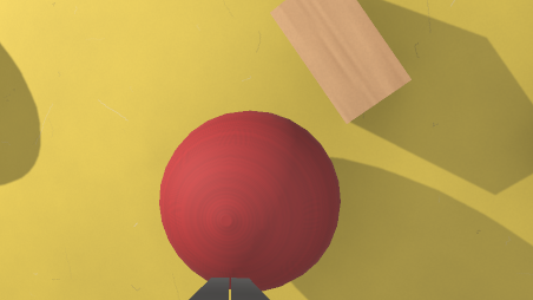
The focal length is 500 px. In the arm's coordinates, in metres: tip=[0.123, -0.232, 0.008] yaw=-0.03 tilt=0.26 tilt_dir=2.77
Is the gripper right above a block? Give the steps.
Block: at (340, 44)
Going straight down, the gripper lands at: (237, 276)
Offset right in the picture ≈ 0.028 m
Offset up in the picture ≈ 0.077 m
Picture right, in the arm's axes = (cos(yaw), sin(yaw)) = (cos(-0.03), sin(-0.03)) = (1.000, -0.030)
Picture up, in the arm's axes = (-sin(yaw), cos(yaw)) = (0.030, 1.000)
Move = offset right × picture right + offset up × picture up = 0.028 × (1.000, -0.030) + 0.077 × (0.030, 1.000) = (0.030, 0.076) m
Target = tip + move = (0.123, -0.232) + (0.030, 0.076) = (0.153, -0.156) m
Distance to move = √(0.030² + 0.076²) = 0.082 m
Lined up (within 0.02 m)? 0.082 ≥ 0.02, so no
